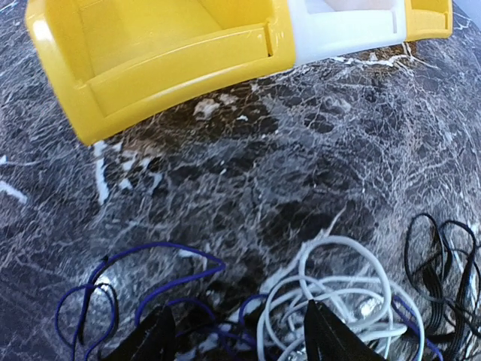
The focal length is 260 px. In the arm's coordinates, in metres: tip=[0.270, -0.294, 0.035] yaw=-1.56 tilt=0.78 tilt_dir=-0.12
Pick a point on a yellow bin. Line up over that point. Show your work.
Yellow bin: pixel (110, 58)
Where the gripper would land: (234, 310)
Error right in the picture: about -0.085 m
Error up in the picture: about 0.153 m
Picture right, in the arm's axes = (cos(yaw), sin(yaw)) = (cos(-1.56), sin(-1.56)) = (0.011, -1.000)
Picture up, in the arm's axes = (-sin(yaw), cos(yaw)) = (1.000, 0.011)
Move = error right * picture right + error up * picture up = -0.085 * (0.011, -1.000) + 0.153 * (1.000, 0.011) = (0.152, 0.087) m
New position = tip + move = (0.270, -0.294) + (0.152, 0.087) = (0.422, -0.207) m
Distance to move = sqrt(0.152^2 + 0.087^2) = 0.175 m
Lined up to begin with (within 0.02 m)? 0.175 >= 0.02, so no
